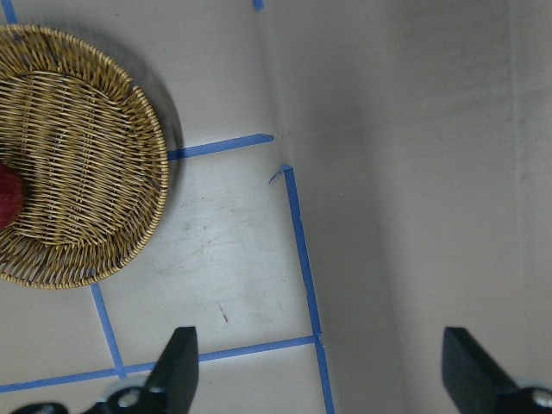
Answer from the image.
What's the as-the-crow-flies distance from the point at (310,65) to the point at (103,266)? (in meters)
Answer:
roughly 0.290 meters
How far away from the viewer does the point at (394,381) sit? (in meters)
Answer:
Looks like 0.484 meters.
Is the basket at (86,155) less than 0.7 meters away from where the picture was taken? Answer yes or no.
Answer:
yes
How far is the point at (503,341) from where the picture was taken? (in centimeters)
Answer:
About 47.7 centimeters from the camera.
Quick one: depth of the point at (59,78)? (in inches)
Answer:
15.2 inches, roughly.
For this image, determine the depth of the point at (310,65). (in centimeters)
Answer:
39.1 centimeters.
